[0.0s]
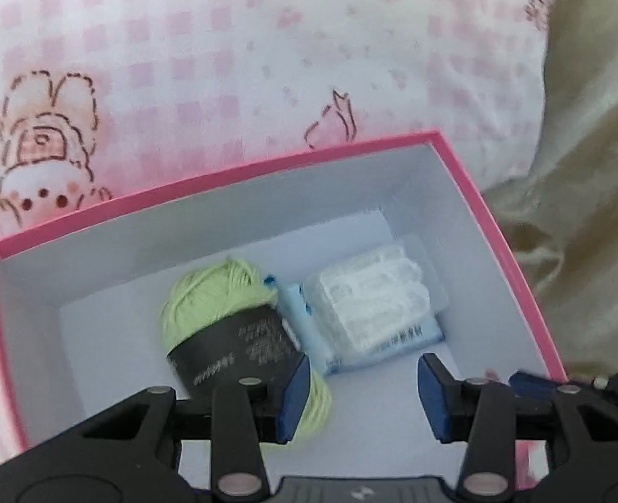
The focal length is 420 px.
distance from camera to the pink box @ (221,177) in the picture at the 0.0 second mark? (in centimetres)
22.1 cm

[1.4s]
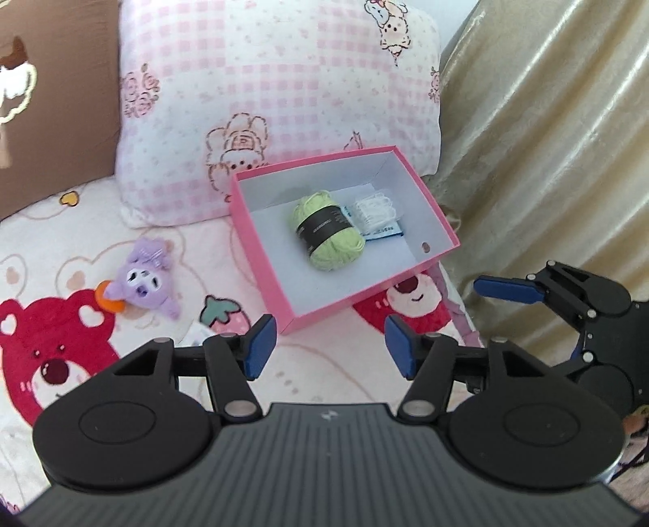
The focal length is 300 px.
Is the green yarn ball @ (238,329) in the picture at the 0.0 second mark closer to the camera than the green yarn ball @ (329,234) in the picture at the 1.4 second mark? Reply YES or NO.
YES

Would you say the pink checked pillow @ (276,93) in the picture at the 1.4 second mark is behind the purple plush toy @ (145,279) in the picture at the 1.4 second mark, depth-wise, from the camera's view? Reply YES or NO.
YES

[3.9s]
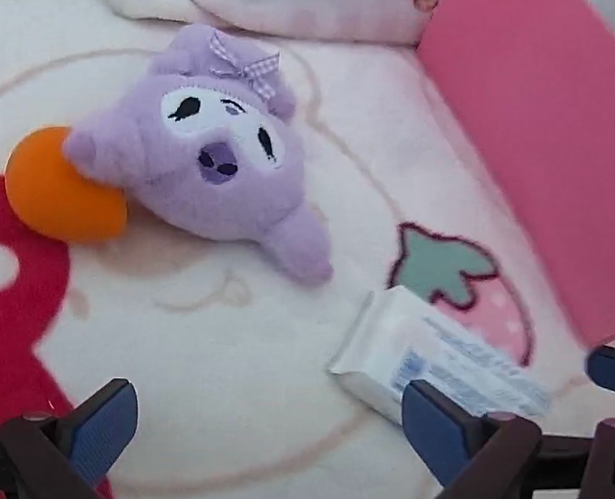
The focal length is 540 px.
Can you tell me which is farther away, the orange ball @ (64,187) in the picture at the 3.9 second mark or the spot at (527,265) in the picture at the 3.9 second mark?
the spot at (527,265) in the picture at the 3.9 second mark

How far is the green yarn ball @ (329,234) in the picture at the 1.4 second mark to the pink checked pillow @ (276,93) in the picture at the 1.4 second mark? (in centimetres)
23.0 cm

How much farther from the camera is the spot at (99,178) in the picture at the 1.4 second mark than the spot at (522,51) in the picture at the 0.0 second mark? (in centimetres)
8.4 cm

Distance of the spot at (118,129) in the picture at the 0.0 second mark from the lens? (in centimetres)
23.5 cm

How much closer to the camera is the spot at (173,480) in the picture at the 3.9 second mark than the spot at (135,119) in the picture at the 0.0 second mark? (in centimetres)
8.4 cm

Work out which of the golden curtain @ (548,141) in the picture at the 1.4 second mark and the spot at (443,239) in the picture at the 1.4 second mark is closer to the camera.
the spot at (443,239) in the picture at the 1.4 second mark

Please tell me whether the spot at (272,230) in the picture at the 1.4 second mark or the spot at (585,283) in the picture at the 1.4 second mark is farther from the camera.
the spot at (272,230) in the picture at the 1.4 second mark

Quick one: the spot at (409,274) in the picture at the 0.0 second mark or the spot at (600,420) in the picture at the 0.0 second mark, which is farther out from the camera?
the spot at (409,274) in the picture at the 0.0 second mark

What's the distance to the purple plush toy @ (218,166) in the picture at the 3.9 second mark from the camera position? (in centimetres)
18.5 cm

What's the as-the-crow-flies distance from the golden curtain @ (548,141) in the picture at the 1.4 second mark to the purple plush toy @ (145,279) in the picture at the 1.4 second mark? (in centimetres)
82.9 cm

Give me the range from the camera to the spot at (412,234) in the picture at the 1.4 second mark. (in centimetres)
52.7 cm

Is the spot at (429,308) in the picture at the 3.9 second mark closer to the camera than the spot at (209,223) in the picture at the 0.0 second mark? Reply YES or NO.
YES

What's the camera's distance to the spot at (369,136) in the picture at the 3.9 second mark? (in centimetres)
25.8 cm

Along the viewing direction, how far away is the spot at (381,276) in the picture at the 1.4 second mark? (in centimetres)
49.9 cm

